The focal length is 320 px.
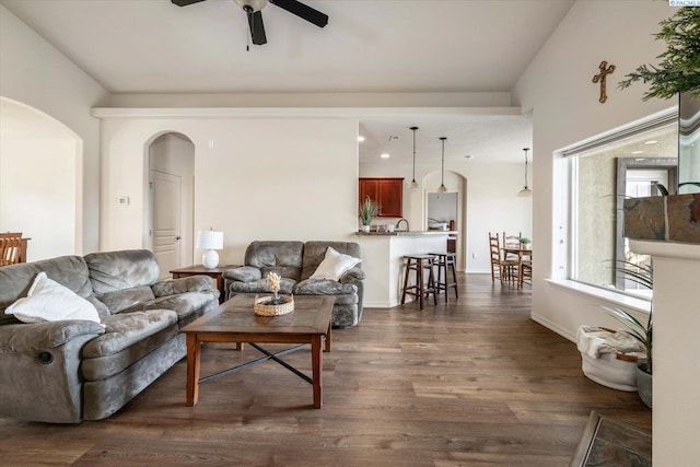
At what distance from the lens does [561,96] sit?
11.2 ft

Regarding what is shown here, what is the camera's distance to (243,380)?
2.40 m

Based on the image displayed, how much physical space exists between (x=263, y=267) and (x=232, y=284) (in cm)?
66

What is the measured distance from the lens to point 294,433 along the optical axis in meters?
1.80

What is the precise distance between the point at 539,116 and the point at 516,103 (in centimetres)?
76

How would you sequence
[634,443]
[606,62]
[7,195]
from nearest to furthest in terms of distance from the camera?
1. [634,443]
2. [606,62]
3. [7,195]

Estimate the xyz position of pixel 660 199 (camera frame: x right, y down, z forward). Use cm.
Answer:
(70, -8, 72)

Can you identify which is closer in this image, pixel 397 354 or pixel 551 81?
pixel 397 354

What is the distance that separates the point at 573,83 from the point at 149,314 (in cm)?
442

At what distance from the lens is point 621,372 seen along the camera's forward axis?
2.26 meters

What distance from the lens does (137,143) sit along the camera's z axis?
4770 millimetres

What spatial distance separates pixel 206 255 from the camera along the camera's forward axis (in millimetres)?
4262

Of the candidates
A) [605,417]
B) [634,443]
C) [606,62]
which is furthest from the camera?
[606,62]

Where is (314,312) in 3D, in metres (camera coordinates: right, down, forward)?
(-0.28, 0.61, 2.47)

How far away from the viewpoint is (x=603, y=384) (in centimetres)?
234

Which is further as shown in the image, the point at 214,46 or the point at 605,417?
the point at 214,46

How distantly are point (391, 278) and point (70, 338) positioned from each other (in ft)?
11.8

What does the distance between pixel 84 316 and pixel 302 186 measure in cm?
308

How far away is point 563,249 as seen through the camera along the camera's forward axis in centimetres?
363

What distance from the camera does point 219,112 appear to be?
4.61 m

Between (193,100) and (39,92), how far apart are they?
1.73 metres

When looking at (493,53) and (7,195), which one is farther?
(7,195)

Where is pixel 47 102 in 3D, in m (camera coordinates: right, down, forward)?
(-3.76, -1.63, 3.94)
